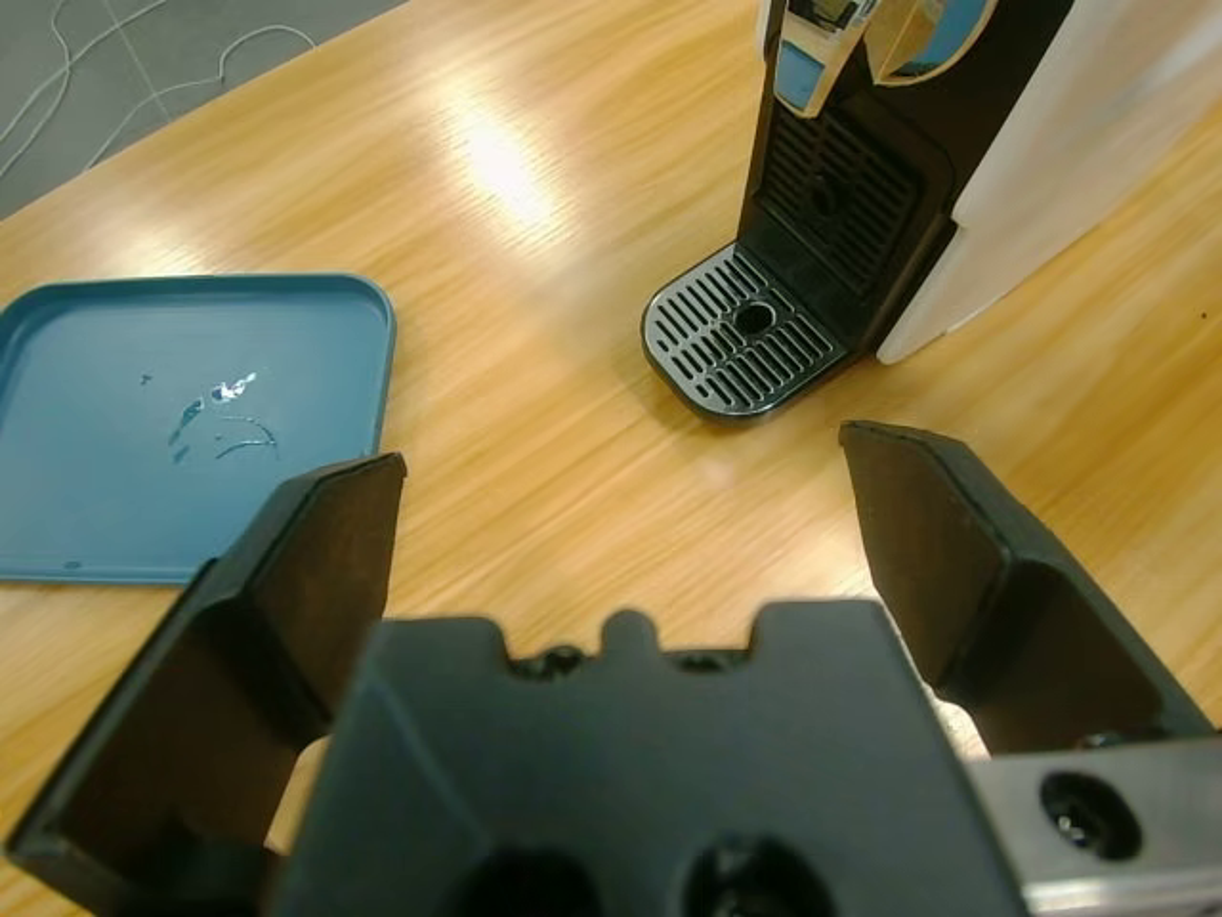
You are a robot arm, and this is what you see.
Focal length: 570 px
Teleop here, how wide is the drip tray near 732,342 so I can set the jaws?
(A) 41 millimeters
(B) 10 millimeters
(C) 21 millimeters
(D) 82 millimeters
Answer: D
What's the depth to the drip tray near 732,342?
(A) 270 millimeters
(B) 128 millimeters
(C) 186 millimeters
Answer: A
